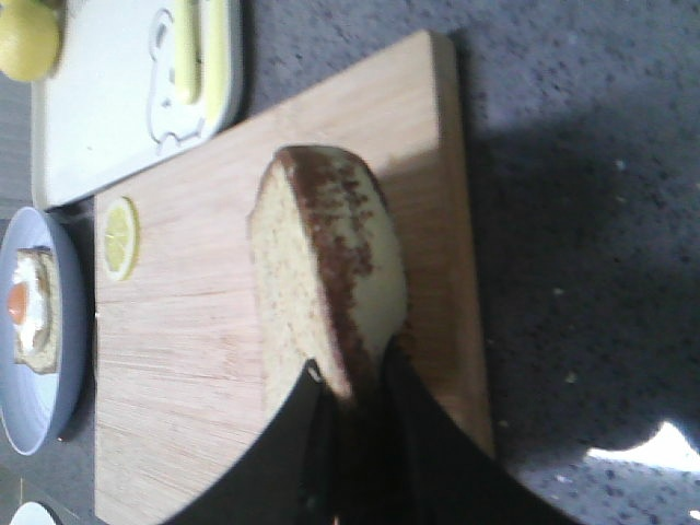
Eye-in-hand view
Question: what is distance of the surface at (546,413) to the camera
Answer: 17 centimetres

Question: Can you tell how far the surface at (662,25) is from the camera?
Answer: 16 centimetres

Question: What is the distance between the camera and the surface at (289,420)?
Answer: 9 centimetres

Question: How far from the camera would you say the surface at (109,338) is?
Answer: 39 centimetres

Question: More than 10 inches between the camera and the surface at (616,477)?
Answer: no

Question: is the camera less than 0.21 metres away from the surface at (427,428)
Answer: yes

